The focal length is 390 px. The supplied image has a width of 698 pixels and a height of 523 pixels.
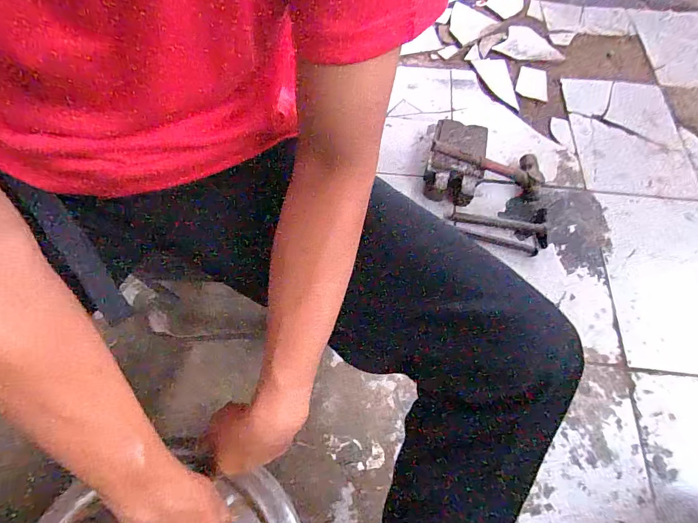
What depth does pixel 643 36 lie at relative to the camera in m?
1.136

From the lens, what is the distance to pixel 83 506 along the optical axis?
42.0 centimetres

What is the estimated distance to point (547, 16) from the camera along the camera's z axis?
1190mm

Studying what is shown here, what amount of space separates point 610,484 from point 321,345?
1.950 feet

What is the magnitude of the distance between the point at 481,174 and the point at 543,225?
17.2cm

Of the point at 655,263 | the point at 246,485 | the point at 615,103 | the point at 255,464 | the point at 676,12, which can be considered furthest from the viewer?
the point at 676,12

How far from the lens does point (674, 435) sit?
0.654m

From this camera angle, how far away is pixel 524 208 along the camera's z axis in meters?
0.851

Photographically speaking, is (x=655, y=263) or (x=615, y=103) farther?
(x=615, y=103)

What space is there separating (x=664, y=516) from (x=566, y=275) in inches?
16.45

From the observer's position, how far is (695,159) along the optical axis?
890 millimetres

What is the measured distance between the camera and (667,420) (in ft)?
2.189

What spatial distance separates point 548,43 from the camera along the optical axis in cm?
110.6

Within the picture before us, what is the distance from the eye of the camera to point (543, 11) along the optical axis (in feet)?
3.898

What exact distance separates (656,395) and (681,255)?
31.1 centimetres

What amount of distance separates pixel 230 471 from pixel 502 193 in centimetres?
77.9

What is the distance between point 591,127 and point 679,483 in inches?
30.45

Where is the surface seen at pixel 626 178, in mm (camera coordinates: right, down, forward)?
(643, -193, 901)

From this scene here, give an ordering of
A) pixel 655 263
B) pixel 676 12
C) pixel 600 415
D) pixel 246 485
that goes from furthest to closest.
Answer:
pixel 676 12
pixel 655 263
pixel 600 415
pixel 246 485

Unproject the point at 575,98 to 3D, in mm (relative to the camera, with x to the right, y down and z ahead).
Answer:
(610, -440, 1046)

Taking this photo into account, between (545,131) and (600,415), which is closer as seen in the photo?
(600,415)

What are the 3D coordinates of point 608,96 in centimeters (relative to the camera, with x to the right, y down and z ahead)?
(68.4, -43.5, 102.3)

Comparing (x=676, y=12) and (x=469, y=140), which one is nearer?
(x=469, y=140)
